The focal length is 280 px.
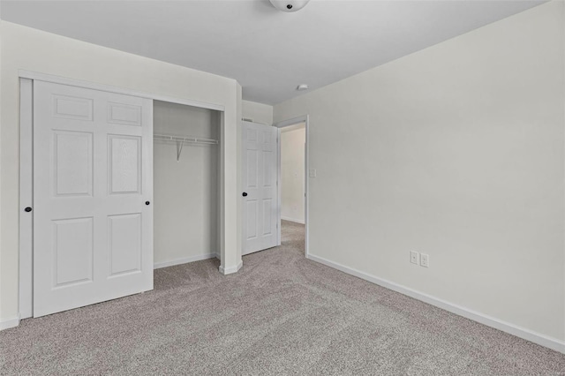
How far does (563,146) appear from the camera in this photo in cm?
187

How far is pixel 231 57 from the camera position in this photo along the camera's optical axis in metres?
2.79

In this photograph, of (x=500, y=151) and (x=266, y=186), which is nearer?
(x=500, y=151)

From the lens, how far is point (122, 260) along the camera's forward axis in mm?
2717

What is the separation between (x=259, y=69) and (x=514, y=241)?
9.33 ft

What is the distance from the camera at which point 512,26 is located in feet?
6.81

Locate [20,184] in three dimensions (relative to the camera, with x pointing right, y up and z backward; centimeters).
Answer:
(-212, 3, -224)

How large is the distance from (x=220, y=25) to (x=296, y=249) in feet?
10.9

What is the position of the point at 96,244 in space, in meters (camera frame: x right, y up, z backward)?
(-1.74, -0.52, -2.58)

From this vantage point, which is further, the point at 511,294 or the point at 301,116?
the point at 301,116

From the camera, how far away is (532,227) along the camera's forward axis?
6.60 ft

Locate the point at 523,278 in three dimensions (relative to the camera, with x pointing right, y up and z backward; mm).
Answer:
(1808, -677, -2066)

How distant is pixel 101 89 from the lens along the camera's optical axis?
8.38 ft

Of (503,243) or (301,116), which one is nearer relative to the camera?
(503,243)

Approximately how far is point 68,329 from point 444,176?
3.37m

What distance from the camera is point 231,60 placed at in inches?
112

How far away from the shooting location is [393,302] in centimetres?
263

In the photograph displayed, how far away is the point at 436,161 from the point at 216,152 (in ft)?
9.22

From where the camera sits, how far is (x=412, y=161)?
2738 millimetres

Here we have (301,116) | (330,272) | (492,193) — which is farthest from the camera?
(301,116)

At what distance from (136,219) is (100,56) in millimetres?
1573

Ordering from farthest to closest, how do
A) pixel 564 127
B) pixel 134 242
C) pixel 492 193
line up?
pixel 134 242
pixel 492 193
pixel 564 127

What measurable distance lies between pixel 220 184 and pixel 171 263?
4.16 feet
